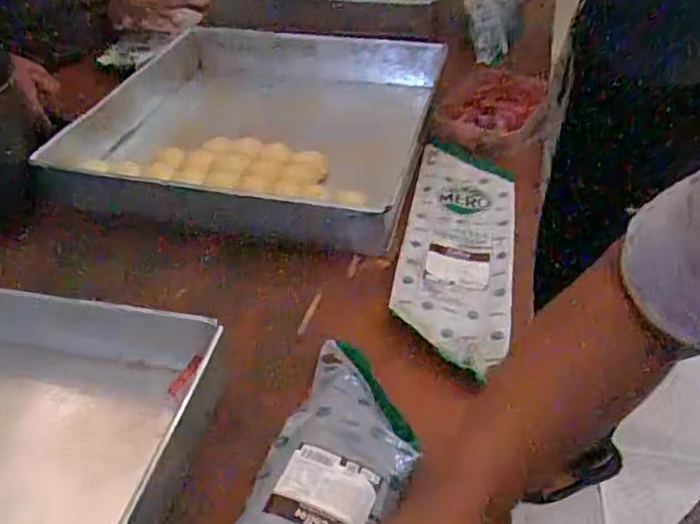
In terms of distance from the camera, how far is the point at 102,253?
23.43 inches

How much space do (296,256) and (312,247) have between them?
0.02 meters

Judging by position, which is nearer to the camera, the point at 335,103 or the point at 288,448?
the point at 288,448

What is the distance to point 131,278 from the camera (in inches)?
23.57

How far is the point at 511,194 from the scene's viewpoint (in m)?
0.71

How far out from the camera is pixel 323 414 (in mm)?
441

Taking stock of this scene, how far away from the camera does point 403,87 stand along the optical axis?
985 mm

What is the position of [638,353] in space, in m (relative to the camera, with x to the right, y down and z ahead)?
(0.178, 0.057, 0.376)

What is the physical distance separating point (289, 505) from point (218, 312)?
0.28 m

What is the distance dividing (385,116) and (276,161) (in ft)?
1.24

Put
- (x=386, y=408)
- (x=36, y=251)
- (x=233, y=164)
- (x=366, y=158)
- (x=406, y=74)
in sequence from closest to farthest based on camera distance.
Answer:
(x=386, y=408), (x=36, y=251), (x=233, y=164), (x=406, y=74), (x=366, y=158)

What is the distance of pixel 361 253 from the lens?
62.6 cm

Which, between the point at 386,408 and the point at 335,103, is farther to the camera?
the point at 335,103

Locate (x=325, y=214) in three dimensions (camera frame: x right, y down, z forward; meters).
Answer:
(-0.024, -0.047, 0.600)

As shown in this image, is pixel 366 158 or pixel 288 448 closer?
pixel 288 448

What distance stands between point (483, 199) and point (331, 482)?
0.41m

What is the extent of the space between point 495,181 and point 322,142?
0.43 metres

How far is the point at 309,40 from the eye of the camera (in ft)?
3.12

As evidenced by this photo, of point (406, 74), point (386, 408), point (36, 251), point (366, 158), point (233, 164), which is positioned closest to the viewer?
point (386, 408)

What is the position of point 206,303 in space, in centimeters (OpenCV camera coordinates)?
(-14.5, 4.2, 61.7)

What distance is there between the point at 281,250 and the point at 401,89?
495 millimetres

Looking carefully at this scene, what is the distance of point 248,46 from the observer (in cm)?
93.6

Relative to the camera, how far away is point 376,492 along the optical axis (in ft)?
1.30
